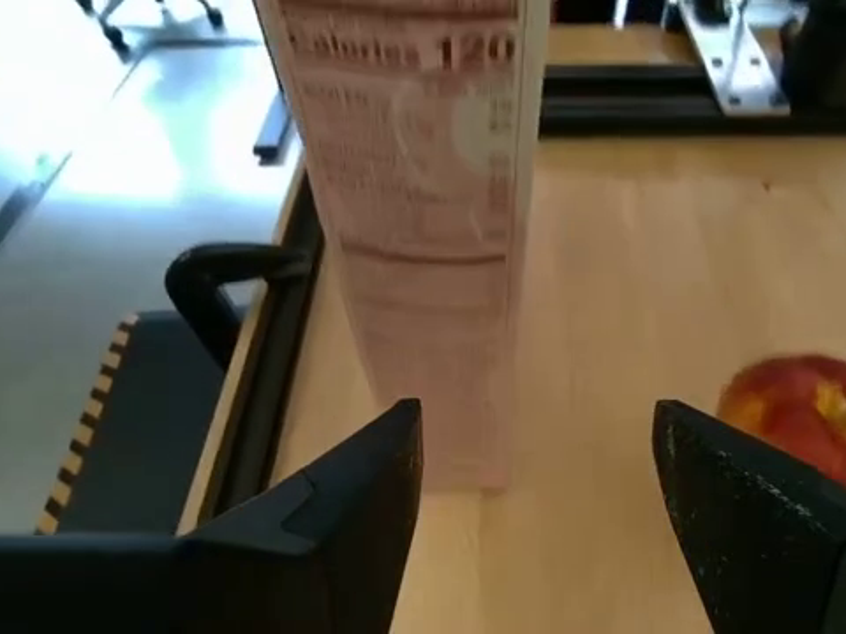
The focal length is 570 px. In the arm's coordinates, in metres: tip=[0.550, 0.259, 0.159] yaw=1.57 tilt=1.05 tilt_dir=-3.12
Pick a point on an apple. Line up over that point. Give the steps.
Apple: pixel (827, 423)
Going straight down, the gripper lands at: (527, 622)
Gap right in the picture ≈ 0.106 m
Gap up in the picture ≈ 0.045 m
Picture right, in the arm's axes = (cos(yaw), sin(yaw)) = (cos(1.57), sin(1.57)) = (0.001, 1.000)
Picture up, in the arm's axes = (-sin(yaw), cos(yaw)) = (-1.000, 0.001)
Move = gap right × picture right + gap up × picture up = 0.106 × (0.001, 1.000) + 0.045 × (-1.000, 0.001) = (-0.045, 0.106) m
New position = tip + move = (0.550, 0.259) + (-0.045, 0.106) = (0.505, 0.365) m
Distance to move = √((-0.045)² + 0.106²) = 0.115 m
Lined up before the move (within 0.02 m)? 0.115 ≥ 0.02, so no
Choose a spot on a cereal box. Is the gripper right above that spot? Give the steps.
Cereal box: pixel (427, 229)
Going straight down, the gripper lands at: (527, 622)
Gap right in the picture ≈ -0.022 m
Gap up in the picture ≈ 0.042 m
Picture right, in the arm's axes = (cos(yaw), sin(yaw)) = (cos(1.57), sin(1.57)) = (0.001, 1.000)
Picture up, in the arm's axes = (-sin(yaw), cos(yaw)) = (-1.000, 0.001)
Move = gap right × picture right + gap up × picture up = -0.022 × (0.001, 1.000) + 0.042 × (-1.000, 0.001) = (-0.042, -0.022) m
New position = tip + move = (0.550, 0.259) + (-0.042, -0.022) = (0.508, 0.237) m
Distance to move = √((-0.042)² + (-0.022)²) = 0.047 m
Lined up (within 0.02 m)? 0.047 ≥ 0.02, so no
